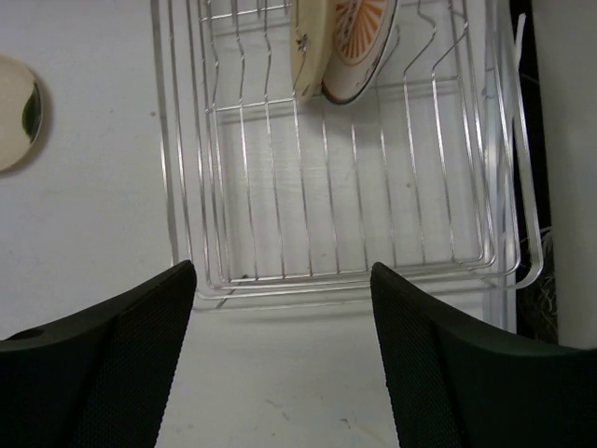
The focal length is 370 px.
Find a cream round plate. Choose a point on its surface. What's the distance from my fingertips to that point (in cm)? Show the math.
Where the fingertips would meet: pixel (283, 270), depth ≈ 14.9 cm
Cream round plate: pixel (20, 91), depth ≈ 47.0 cm
Forward = object depth - fingertip depth = 47.0 - 14.9 = 32.1 cm
Right of the fingertips ≈ -35.6 cm
Down from the fingertips ≈ -19.7 cm
Straight-line distance = sqrt(forward^2 + right^2 + down^2) = sqrt(32.1^2 + (-35.6)^2 + (-19.7)^2) = 51.8 cm
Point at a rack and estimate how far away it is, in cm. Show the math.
Location: (313, 190)
Edge pixels: (177, 154), (525, 132)
Span in the image = sqrt((525 - 177)^2 + (154 - 132)^2) = 349 px
Actual span ≈ 40.4 cm
Depth = focal length * actual span / span in the image = 370 * 40.4 / 349 = 42.8 cm
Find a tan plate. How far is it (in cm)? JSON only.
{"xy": [312, 32], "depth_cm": 31.8}
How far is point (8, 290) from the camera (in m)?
0.46
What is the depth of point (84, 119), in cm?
45.8
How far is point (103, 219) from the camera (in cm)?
45.1
